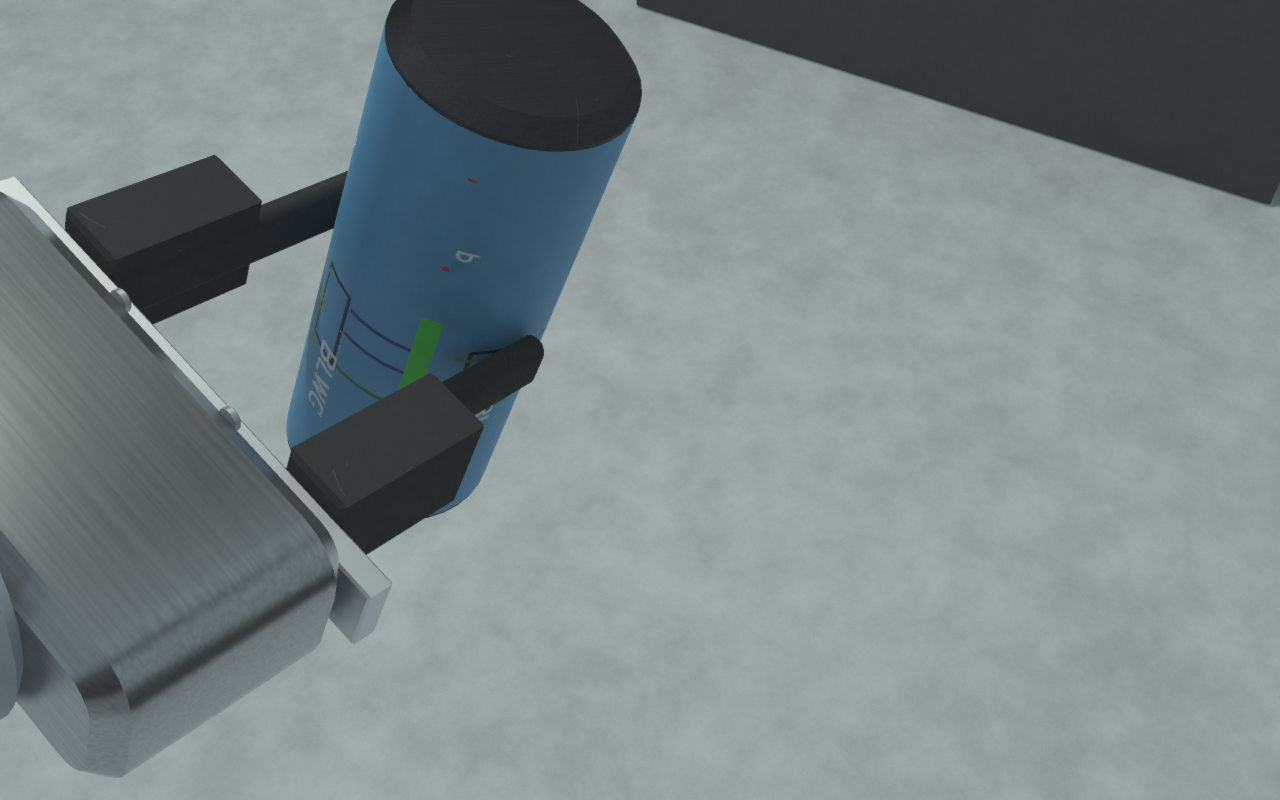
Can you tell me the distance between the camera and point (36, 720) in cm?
24.9

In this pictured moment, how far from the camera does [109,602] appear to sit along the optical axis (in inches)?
9.18

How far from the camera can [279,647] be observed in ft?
0.844

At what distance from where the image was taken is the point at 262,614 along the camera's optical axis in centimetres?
24.6

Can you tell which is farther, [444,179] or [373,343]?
[373,343]

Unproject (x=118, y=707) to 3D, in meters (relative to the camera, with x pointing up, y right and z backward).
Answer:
(-0.049, -0.083, -0.230)

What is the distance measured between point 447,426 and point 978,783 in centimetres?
88.8

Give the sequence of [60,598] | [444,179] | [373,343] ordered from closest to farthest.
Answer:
[60,598] → [444,179] → [373,343]

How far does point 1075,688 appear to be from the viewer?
1131mm

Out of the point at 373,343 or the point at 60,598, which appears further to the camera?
the point at 373,343

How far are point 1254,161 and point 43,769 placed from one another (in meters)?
1.263

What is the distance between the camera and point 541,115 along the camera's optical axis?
27.3 centimetres

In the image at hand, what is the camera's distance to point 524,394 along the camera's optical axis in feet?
4.358

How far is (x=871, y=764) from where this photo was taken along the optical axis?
1087mm

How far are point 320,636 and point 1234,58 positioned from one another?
1369mm

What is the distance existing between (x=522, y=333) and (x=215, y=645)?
10.8 cm

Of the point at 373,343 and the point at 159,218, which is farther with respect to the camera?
the point at 373,343

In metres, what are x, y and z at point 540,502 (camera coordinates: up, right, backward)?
(-0.089, -0.086, -1.247)

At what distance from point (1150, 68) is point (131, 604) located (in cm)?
142.1

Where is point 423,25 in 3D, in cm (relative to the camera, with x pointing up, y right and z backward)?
(7.2, -4.2, -27.8)

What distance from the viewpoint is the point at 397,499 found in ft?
0.931

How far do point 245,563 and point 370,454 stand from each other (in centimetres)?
3.9

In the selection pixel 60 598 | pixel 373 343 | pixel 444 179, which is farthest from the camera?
pixel 373 343
